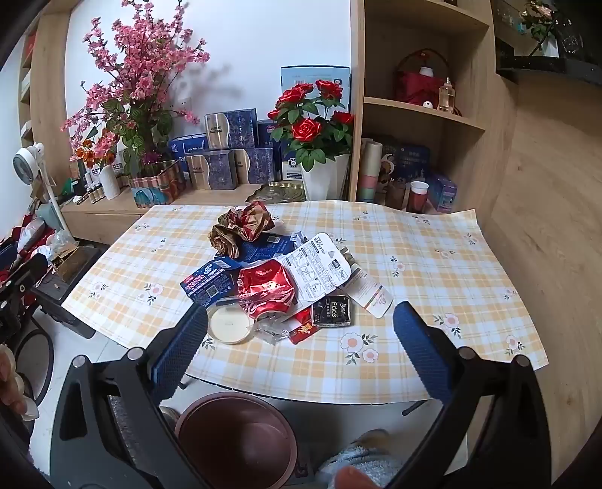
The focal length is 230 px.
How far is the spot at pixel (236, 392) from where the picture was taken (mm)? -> 411
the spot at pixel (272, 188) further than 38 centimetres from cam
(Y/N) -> Y.
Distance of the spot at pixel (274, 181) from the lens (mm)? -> 966
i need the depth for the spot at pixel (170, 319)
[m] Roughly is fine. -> 0.38
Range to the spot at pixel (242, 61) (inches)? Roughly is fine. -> 31
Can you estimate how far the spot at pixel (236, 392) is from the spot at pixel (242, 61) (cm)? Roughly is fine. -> 120
